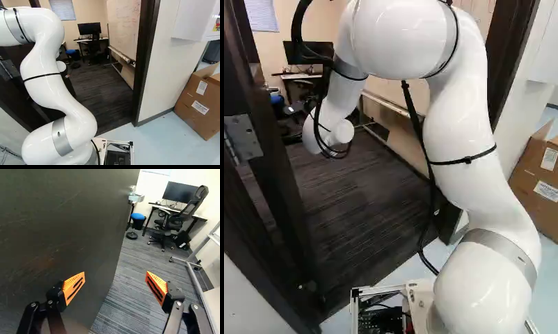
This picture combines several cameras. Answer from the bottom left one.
camera to the surface at 137,207 distance pls
A. 17 ft
B. 8 ft
C. 4 ft
B. 8 ft
camera to the surface at 141,184 distance pls
A. 2 ft
B. 4 ft
C. 7 ft
C. 7 ft
camera to the blue-seated stool @ 138,217 distance pls
A. 26 ft
B. 16 ft
C. 10 ft
D. 6 ft
D. 6 ft
camera to the surface at 160,197 distance pls
A. 15 ft
B. 7 ft
B. 7 ft
